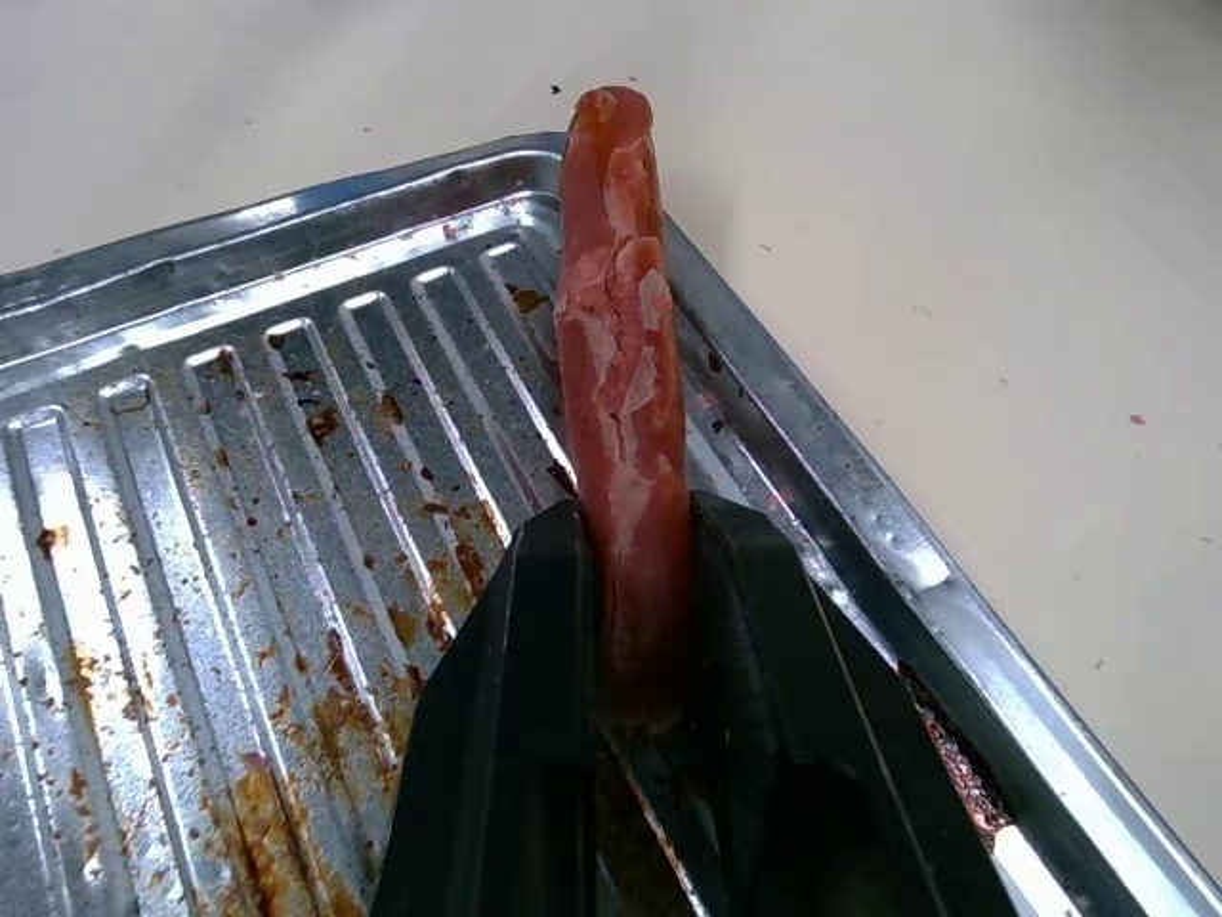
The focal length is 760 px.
Input: Before I do anything, I need to know how wide the reddish-pink sausage is.
Output: Looks like 15 mm.
Input: Checking: how far is the reddish-pink sausage from my camera right now?
Output: That's 99 mm.
